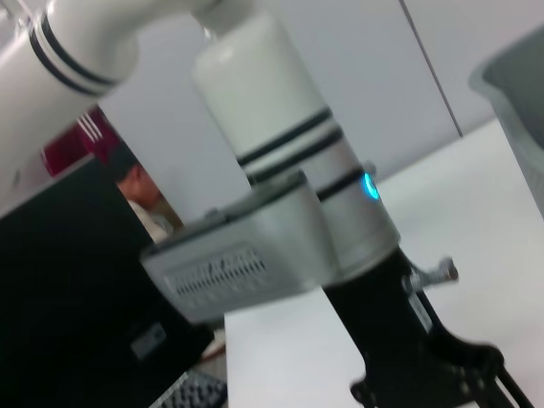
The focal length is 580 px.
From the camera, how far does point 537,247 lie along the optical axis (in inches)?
20.30

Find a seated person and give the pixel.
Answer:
(147, 202)

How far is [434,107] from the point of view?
78.5 cm

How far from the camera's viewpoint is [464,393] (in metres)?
0.324

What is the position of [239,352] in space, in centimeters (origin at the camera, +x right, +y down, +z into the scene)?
(-3.4, 16.0, 62.7)

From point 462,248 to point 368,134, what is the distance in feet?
0.891

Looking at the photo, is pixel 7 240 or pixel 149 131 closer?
pixel 7 240

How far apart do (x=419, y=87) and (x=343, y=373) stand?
41.9 centimetres

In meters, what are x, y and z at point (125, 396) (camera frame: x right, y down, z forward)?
(-0.201, 0.266, 0.806)

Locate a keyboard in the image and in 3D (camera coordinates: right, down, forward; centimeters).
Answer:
(186, 405), at (-13.1, 31.0, 89.8)

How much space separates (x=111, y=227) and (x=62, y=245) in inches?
2.50

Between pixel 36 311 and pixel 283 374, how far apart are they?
0.329 meters

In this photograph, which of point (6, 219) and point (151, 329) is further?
point (151, 329)

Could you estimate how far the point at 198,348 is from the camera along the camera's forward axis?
2.846 feet

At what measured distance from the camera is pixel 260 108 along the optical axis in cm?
30.9

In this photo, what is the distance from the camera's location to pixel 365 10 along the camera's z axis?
72.4cm

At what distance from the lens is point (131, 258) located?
76.8cm

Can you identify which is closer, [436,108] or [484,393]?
[484,393]

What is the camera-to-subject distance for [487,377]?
1.058ft
